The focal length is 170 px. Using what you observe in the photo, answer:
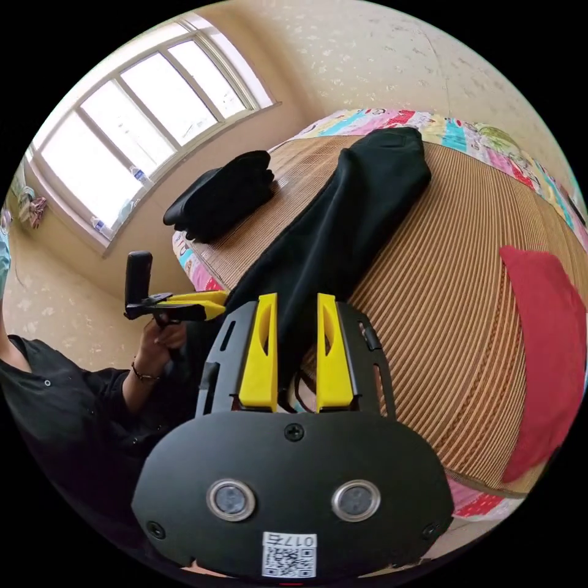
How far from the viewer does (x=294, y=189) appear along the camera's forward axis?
40.9cm

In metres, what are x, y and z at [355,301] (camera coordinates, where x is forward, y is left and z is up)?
(0.207, -0.078, -0.001)

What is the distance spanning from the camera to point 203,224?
1.362 ft

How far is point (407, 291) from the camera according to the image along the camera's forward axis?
0.18 metres

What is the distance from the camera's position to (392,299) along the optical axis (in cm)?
18.5

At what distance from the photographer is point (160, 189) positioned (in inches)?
31.68

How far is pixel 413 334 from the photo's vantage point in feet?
0.52

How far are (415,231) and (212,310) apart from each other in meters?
0.33

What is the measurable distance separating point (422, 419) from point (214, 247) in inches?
21.21

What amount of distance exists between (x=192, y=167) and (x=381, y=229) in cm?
132.0

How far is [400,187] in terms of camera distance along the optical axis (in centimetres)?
22.1

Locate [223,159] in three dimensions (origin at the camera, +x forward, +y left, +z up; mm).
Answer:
(933, 502, 1022)

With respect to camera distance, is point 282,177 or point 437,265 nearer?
point 437,265

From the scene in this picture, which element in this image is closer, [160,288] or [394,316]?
[394,316]

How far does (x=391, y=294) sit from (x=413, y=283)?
0.03 m

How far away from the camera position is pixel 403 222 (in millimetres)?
225

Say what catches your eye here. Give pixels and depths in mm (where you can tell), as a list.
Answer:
- black long pants (342, 226)
- folded black garment (223, 192): 395 mm

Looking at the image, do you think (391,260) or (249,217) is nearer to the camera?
(391,260)
